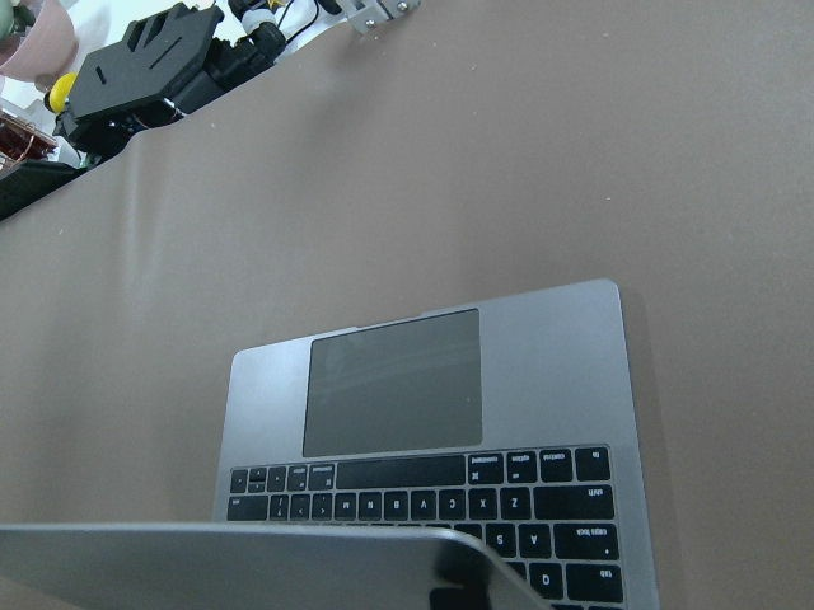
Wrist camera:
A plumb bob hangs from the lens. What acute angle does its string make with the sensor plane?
52°
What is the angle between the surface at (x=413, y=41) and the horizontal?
0°
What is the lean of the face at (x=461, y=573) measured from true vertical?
23°
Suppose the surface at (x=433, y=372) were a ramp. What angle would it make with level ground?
1°
